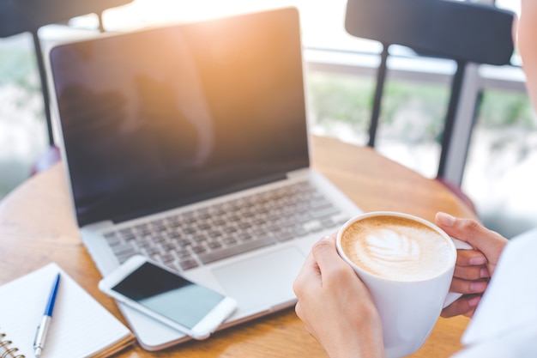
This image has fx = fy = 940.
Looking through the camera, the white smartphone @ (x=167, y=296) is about 35 in away.
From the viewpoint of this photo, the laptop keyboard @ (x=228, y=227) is 40 in away.
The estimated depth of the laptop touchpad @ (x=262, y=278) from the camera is 37 in.
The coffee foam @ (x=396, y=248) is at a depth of 32 in.
